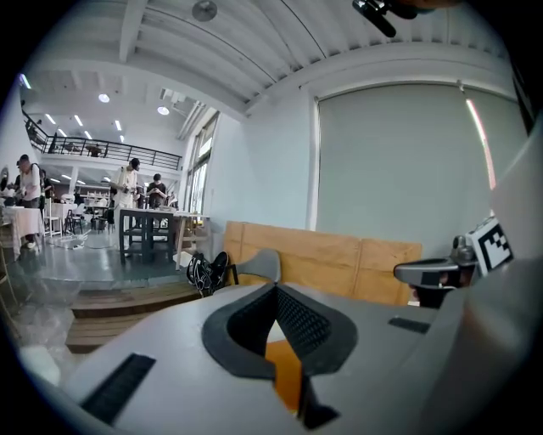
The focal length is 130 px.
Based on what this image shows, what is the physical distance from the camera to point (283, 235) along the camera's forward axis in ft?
3.748

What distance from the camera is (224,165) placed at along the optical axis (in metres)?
2.051

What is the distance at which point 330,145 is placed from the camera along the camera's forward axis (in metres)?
1.100

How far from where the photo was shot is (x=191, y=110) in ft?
12.092

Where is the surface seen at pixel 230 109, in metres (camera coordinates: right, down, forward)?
(-0.632, -1.598, 1.487)

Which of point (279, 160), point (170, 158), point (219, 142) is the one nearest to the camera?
point (279, 160)

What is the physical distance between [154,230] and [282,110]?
2.524m

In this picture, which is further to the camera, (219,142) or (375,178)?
(219,142)

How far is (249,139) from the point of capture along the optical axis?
164.4cm

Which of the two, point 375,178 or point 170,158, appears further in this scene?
point 170,158

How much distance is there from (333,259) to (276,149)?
4.033 feet

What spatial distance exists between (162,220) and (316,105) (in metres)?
2.766

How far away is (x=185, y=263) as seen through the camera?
65.65 inches

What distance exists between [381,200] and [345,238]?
0.443m

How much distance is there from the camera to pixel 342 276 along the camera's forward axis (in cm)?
80.6

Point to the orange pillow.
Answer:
(287, 374)

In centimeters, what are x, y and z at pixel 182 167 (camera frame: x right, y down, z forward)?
(-396.5, -219.9, 469.8)

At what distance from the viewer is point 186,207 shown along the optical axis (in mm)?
4590
